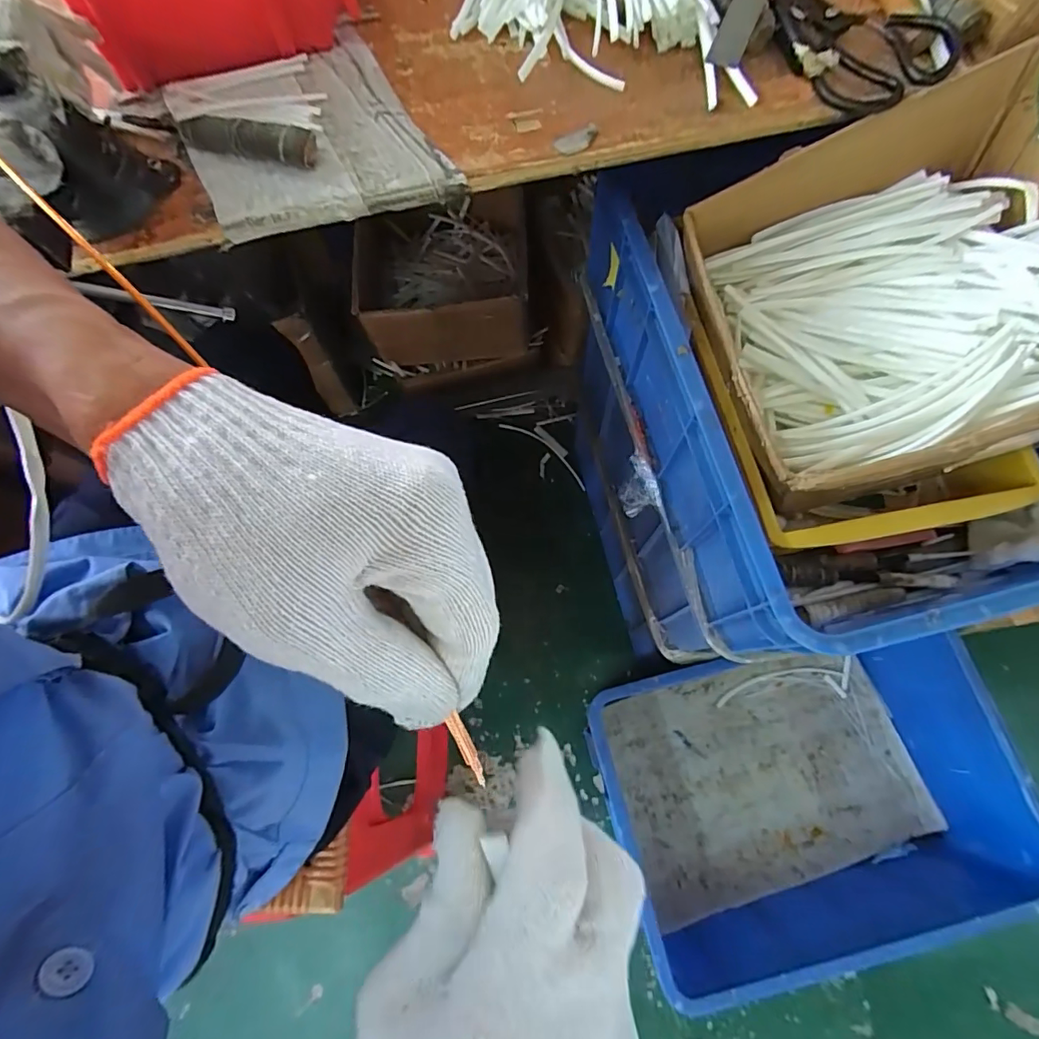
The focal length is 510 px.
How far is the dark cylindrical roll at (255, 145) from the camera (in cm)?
44.3
